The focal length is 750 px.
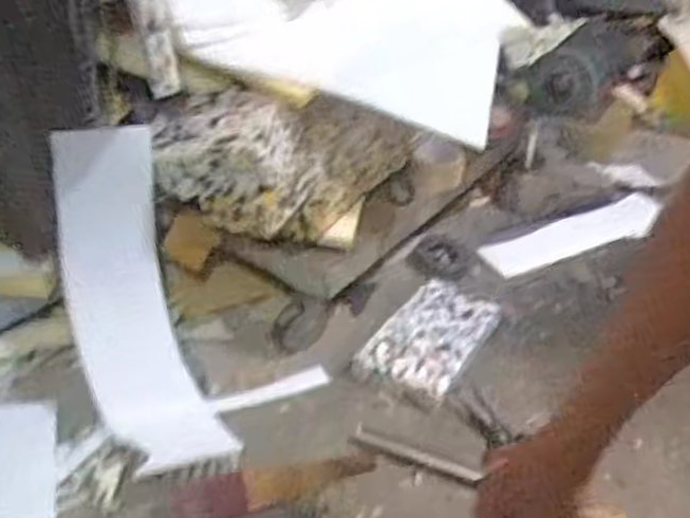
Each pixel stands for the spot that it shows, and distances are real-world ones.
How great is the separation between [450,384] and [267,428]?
0.976 ft

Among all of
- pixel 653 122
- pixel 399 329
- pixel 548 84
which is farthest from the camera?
pixel 653 122

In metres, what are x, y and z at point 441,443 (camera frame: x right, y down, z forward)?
(0.145, 0.279, 1.139)

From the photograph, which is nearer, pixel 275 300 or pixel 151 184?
pixel 151 184

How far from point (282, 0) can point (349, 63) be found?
0.275 metres

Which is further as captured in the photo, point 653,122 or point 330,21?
point 653,122

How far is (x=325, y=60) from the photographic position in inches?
53.54

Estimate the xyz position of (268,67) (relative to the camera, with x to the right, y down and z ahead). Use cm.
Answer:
(-12.9, -32.6, 127.7)

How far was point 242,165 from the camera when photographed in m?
1.063

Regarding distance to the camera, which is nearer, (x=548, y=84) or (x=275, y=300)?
(x=275, y=300)

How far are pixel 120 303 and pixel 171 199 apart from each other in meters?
0.176

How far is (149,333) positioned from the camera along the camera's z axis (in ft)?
3.825

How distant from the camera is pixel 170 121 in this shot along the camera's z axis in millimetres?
1117

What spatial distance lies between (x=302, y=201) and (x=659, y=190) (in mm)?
1054

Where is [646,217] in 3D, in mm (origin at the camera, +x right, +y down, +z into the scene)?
(682, -95, 1712)

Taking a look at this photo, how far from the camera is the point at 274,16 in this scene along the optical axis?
117.4 centimetres

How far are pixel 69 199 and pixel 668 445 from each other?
1.148m

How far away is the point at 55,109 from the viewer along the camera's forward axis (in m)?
1.099

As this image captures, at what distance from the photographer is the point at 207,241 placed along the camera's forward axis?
1222mm

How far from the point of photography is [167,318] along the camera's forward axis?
3.897 ft

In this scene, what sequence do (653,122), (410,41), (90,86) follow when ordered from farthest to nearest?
(653,122) → (410,41) → (90,86)

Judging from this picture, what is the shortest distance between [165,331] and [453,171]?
0.600m

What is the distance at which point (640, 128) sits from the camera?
202.2 cm
